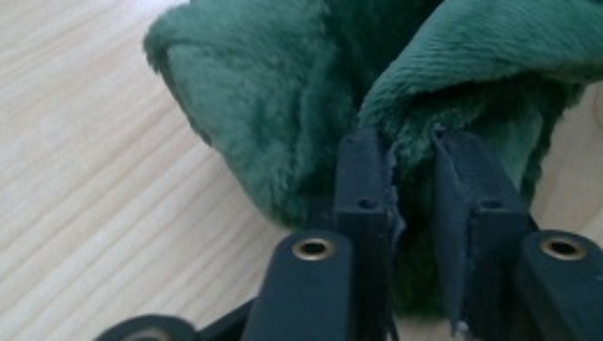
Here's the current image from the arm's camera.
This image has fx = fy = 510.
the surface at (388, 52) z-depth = 5 in
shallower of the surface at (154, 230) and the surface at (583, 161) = The surface at (583, 161)
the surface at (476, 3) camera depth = 3 in
